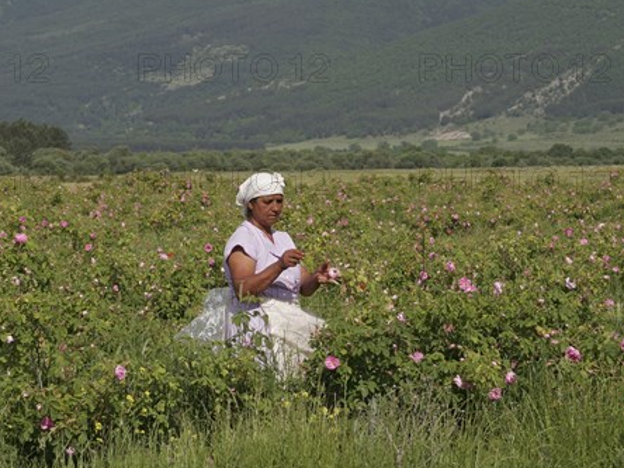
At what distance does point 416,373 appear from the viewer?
13.9 m

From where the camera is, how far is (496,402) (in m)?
14.0

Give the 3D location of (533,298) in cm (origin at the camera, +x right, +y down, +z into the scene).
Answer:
(158, 46, 1563)

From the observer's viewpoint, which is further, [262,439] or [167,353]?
[167,353]

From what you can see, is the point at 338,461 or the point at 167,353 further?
the point at 167,353

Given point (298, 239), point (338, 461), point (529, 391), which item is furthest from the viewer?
point (298, 239)

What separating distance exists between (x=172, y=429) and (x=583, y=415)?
2.47 m

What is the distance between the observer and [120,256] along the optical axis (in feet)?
81.1

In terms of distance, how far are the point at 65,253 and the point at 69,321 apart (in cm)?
1176

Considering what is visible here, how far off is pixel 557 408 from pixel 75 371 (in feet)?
9.93

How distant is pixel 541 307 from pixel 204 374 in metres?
2.89

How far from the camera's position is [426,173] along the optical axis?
56944 mm

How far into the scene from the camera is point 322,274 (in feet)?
51.4

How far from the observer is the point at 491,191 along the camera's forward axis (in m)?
49.3

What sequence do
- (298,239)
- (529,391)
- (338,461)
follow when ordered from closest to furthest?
(338,461) → (529,391) → (298,239)

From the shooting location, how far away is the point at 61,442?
12.7 meters

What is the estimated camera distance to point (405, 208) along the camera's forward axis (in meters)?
43.4

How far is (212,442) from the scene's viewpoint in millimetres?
12260

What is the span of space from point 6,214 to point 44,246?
11.0 ft

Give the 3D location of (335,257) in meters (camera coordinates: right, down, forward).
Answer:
(0.28, 0.29, 26.16)

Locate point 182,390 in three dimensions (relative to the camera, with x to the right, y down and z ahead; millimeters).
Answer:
(-809, 971, 13604)

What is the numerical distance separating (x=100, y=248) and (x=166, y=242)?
19.2 ft

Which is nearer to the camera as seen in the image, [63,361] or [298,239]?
[63,361]
